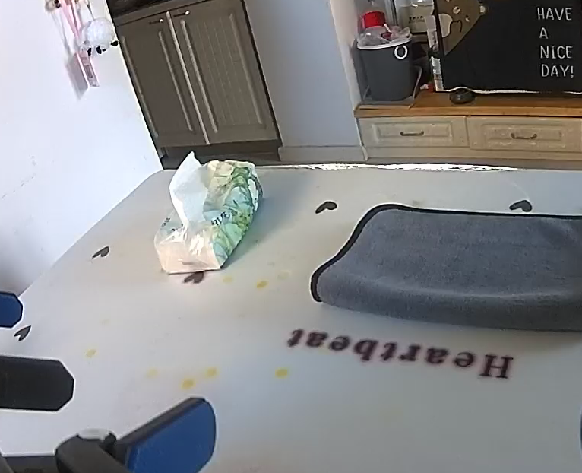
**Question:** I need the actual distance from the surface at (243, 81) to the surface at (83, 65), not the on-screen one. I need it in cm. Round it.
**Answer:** 148

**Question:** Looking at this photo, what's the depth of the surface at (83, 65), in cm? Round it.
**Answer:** 135

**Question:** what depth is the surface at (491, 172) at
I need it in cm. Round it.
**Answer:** 74

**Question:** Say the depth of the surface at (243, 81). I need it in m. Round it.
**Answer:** 2.77

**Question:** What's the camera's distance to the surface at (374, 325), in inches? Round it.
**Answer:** 22

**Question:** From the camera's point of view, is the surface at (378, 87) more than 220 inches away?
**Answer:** No

